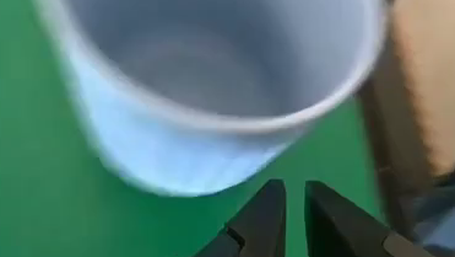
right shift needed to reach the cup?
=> No
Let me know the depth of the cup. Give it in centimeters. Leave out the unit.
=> 16.1
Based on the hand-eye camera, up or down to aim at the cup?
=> up
